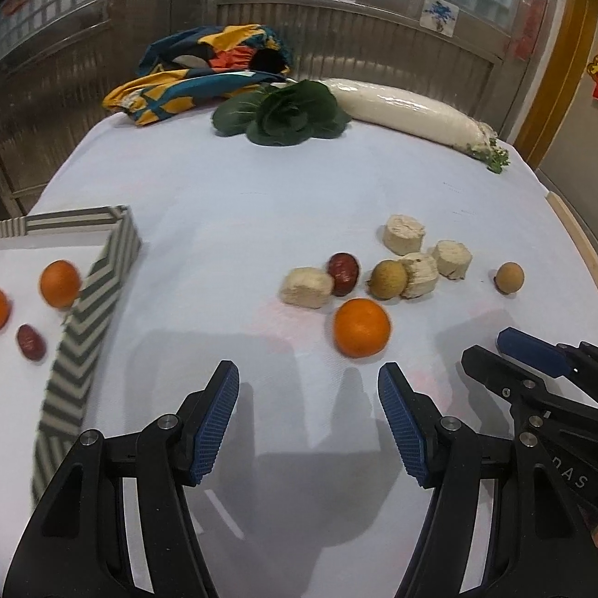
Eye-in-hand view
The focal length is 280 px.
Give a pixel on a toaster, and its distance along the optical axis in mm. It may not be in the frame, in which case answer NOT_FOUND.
NOT_FOUND
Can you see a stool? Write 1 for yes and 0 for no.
0
At which pixel can you see a leafy green vegetable, and how far away, in mm? It may not be in the frame, in which case answer NOT_FOUND.
(285, 112), 288mm
Point to a long white radish, then give the depth in mm. It may not be in the frame, in which case answer NOT_FOUND.
(412, 112), 328mm
At which pixel can you see a tan round fruit, and how far away, in mm? It may not be in the frame, in which case answer NOT_FOUND.
(388, 278), 166mm
Before I do anything, I need to know how wide the orange seen at (360, 327) is. Answer in mm. It may not be in the frame, in which case answer NOT_FOUND.
Approx. 32mm.
